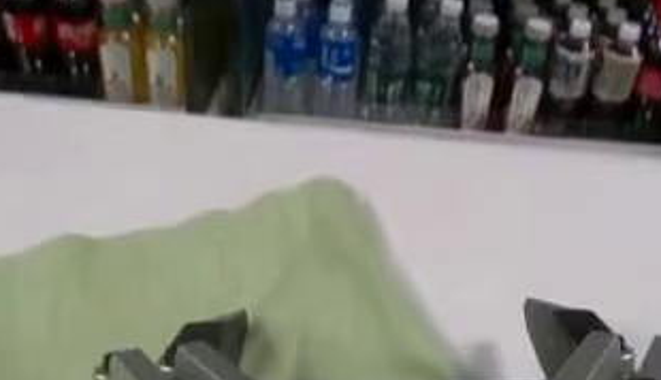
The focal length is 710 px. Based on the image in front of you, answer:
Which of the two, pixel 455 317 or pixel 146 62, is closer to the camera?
pixel 455 317

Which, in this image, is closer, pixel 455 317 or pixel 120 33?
pixel 455 317

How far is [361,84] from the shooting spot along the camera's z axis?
109.8cm

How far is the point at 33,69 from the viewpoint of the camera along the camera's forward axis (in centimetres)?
109.7

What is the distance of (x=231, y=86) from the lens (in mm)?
1050

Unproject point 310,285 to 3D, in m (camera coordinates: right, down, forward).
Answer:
(-0.007, 0.032, 0.245)

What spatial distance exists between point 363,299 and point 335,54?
84.5 cm

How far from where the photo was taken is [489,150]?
12.83 inches

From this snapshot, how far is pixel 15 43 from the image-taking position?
3.516 feet

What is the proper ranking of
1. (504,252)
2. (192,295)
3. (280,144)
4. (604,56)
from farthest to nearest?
(604,56)
(280,144)
(504,252)
(192,295)

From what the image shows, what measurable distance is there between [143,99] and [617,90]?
73.2cm

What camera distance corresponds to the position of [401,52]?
3.426 ft

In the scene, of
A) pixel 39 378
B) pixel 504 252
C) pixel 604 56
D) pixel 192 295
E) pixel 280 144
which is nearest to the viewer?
pixel 39 378

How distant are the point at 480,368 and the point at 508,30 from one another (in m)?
0.927

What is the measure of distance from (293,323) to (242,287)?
24 millimetres

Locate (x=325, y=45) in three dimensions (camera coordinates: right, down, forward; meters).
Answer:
(-0.007, -0.213, 1.046)

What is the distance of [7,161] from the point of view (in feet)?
0.962

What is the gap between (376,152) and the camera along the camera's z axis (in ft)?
1.040

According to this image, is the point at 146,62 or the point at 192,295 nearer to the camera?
the point at 192,295

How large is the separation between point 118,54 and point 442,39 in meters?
0.487

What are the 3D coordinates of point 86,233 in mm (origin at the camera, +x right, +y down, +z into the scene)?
(-87, 16, 260)

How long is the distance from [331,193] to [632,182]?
5.45 inches

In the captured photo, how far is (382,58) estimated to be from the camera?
41.38 inches
